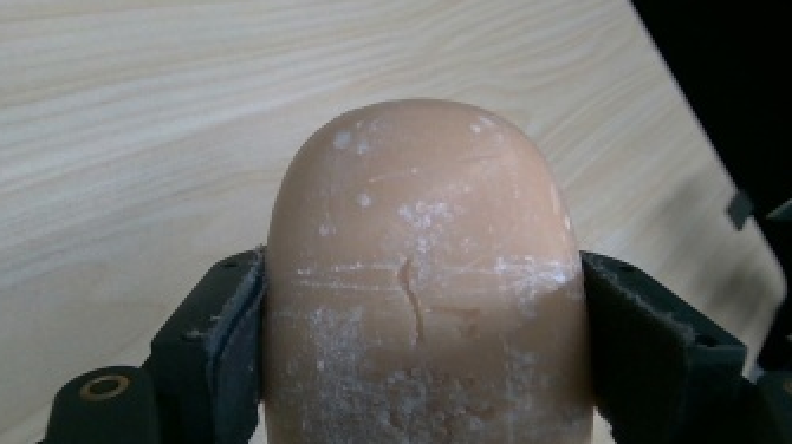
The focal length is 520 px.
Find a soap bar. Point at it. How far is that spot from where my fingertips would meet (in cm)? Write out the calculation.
Where the fingertips would meet: at (419, 289), depth ≈ 11.4 cm
Soap bar: at (429, 402), depth ≈ 7.5 cm
Forward = object depth − fingertip depth = 7.5 − 11.4 = -3.9 cm
Right of the fingertips ≈ -0.2 cm
Down from the fingertips ≈ 1.4 cm
Straight-line distance = √(forward² + right² + down²) = √((-3.9)² + (-0.2)² + 1.4²) = 4.1 cm
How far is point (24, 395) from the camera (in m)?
0.147
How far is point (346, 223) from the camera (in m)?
0.079
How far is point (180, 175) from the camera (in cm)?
18.9
